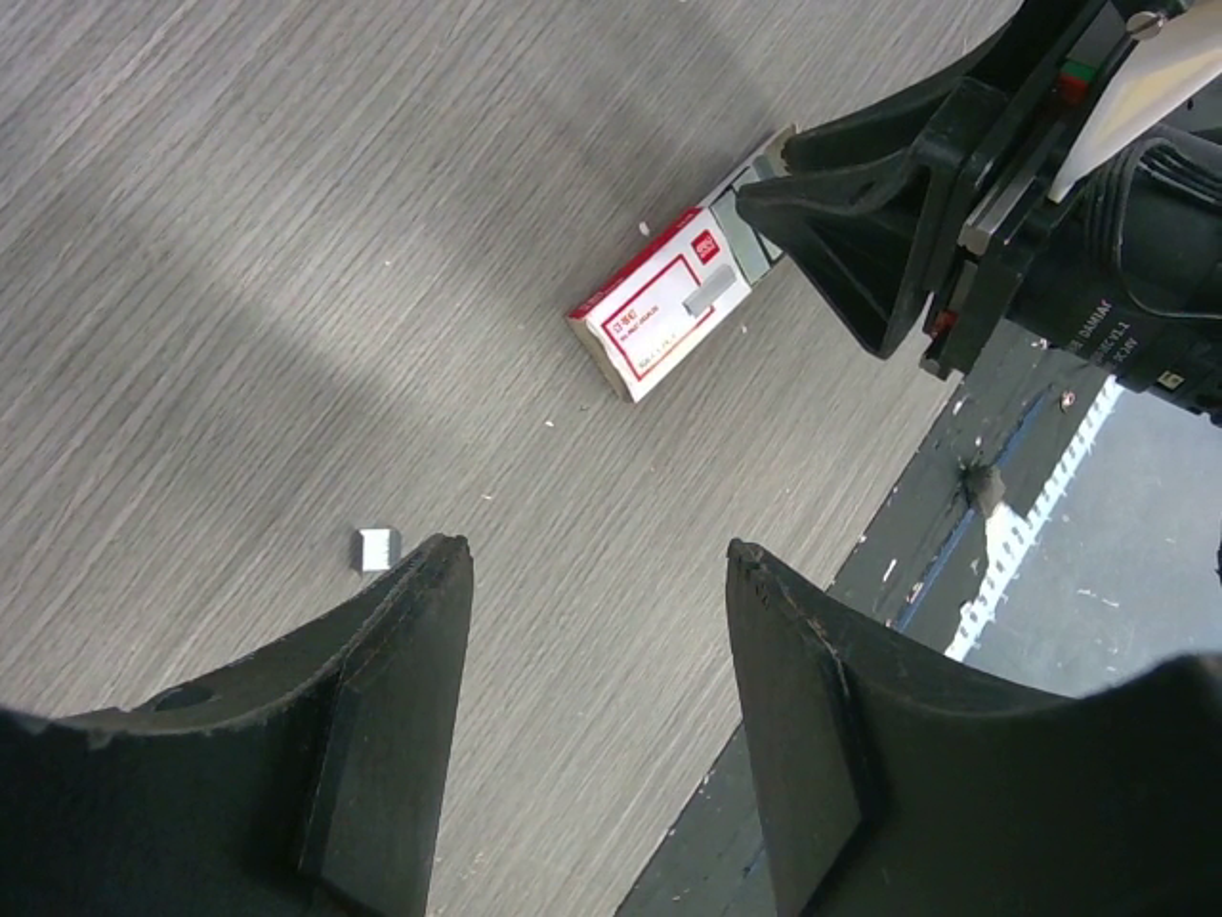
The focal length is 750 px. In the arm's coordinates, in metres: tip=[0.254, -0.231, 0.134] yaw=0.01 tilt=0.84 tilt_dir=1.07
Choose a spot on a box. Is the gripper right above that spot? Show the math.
Box: pixel (669, 318)
Going straight down, the gripper lands at: (425, 464)
Gap right in the image ≈ 0.088 m
Gap up in the image ≈ 0.049 m
Image right, in the arm's axes = (cos(yaw), sin(yaw)) = (cos(0.01), sin(0.01)) = (1.000, 0.010)
Image up, in the arm's axes = (-sin(yaw), cos(yaw)) = (-0.010, 1.000)
Move = gap right × image right + gap up × image up = 0.088 × (1.000, 0.010) + 0.049 × (-0.010, 1.000) = (0.088, 0.050) m
New position = tip + move = (0.254, -0.231) + (0.088, 0.050) = (0.342, -0.181) m
Distance to move = √(0.088² + 0.050²) = 0.101 m
Lined up (within 0.02 m)? 0.101 ≥ 0.02, so no
